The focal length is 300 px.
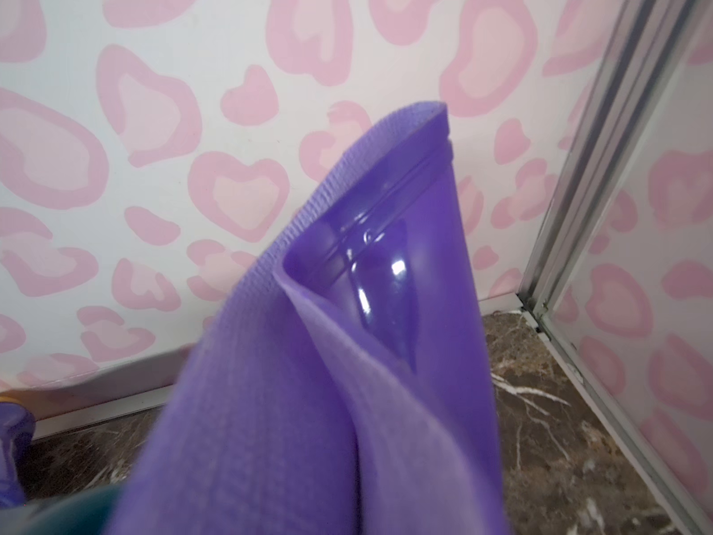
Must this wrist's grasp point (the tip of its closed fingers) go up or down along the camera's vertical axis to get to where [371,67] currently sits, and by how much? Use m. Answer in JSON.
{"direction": "up", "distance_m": 0.176}

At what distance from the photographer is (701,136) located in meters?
0.207

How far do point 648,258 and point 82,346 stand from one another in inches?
21.12

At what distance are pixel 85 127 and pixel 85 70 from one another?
32mm

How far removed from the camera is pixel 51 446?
1.021 feet

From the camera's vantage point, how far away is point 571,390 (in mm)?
287

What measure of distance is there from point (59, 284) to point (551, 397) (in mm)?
450

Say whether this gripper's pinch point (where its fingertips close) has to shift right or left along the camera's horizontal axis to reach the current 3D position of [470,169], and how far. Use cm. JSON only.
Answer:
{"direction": "right", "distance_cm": 10.0}

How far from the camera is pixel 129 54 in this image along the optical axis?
172 mm

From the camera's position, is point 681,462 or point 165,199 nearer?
point 165,199

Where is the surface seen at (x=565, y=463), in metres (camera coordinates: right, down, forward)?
(0.175, 0.153, 0.250)

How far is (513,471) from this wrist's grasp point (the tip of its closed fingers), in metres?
0.231

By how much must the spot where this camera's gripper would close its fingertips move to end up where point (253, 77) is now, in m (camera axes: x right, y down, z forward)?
(-0.066, -0.164, 0.096)

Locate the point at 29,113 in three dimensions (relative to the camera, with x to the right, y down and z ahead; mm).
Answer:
(-197, -86, 179)

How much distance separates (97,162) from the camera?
202 millimetres

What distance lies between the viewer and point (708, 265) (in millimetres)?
220

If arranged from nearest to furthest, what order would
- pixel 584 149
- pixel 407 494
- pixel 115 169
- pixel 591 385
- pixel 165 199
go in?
1. pixel 407 494
2. pixel 115 169
3. pixel 165 199
4. pixel 584 149
5. pixel 591 385

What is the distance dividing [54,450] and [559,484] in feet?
1.587

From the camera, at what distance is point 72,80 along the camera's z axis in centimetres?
17.4

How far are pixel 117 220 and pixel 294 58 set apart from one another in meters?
0.175

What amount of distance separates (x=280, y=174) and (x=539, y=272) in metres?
0.304

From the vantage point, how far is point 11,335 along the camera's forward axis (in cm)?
27.2

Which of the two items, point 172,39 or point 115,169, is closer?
point 172,39

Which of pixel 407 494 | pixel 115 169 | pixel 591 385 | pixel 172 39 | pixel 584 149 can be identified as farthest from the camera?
pixel 591 385

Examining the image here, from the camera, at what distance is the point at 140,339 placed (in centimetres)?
30.8

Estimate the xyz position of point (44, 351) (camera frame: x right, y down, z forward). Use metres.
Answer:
(-0.308, 0.078, 0.292)
